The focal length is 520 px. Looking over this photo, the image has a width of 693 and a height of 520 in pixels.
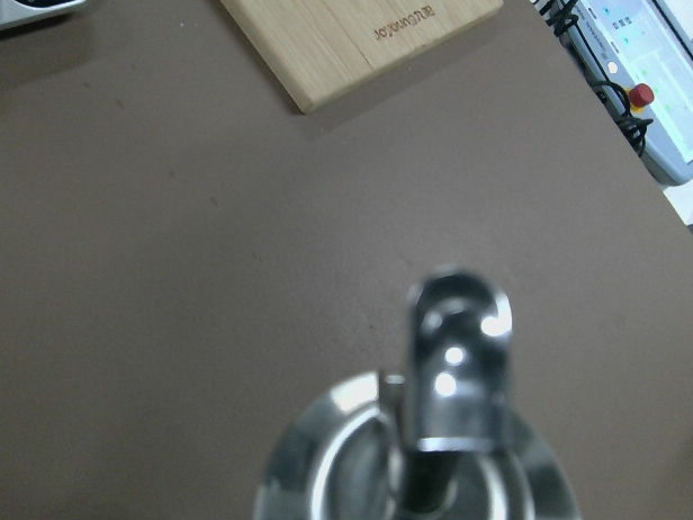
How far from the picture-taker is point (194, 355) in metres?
0.30

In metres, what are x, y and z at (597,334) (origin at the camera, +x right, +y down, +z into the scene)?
(0.207, 0.062, 0.429)

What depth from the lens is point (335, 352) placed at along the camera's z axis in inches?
13.19

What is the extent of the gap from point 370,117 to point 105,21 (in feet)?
0.63

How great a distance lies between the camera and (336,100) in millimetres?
389

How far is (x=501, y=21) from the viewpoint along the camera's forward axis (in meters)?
0.49

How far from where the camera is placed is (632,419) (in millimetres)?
420

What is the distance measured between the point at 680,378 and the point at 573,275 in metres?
0.14

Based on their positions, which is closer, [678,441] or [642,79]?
[678,441]

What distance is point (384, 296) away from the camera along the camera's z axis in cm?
36.0

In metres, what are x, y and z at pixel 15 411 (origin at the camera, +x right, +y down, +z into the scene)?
(-0.166, 0.076, 0.259)

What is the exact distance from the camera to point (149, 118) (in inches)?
12.92

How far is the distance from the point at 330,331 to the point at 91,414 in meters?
0.14

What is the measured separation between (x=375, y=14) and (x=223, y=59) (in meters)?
0.13

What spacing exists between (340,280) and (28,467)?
20.1 cm

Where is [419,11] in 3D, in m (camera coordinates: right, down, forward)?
(0.059, -0.203, 0.425)

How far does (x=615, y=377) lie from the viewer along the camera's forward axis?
0.42m

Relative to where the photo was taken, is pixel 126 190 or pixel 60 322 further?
pixel 126 190

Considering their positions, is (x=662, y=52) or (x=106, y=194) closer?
(x=106, y=194)

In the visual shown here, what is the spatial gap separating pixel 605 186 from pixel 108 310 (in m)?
0.43

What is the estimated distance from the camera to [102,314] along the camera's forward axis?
0.29 meters

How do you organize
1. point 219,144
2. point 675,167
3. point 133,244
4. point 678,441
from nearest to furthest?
1. point 133,244
2. point 219,144
3. point 678,441
4. point 675,167

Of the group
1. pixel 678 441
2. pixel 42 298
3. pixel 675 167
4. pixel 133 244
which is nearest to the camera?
pixel 42 298
